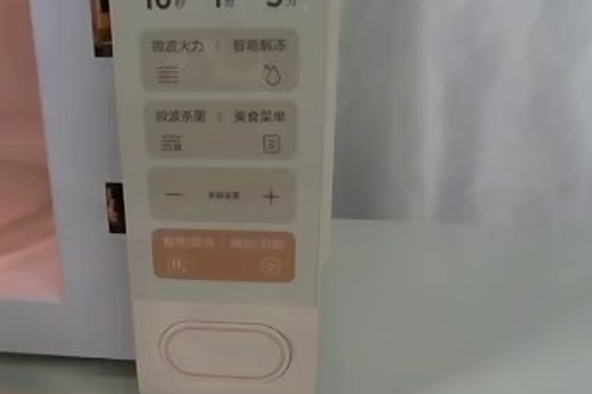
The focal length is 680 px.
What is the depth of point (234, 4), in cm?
24.2
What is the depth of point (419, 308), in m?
0.413
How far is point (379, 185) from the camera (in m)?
0.616
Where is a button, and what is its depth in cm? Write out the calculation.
Pixel: (199, 348)
Edges: (160, 350), (289, 350)
Size in pixels = 289 - 160 = 129 px
Real size ≈ 5.7 cm
Depth = focal length · real size / size in pixels = 680 · 5.7 / 129 = 30.0 cm
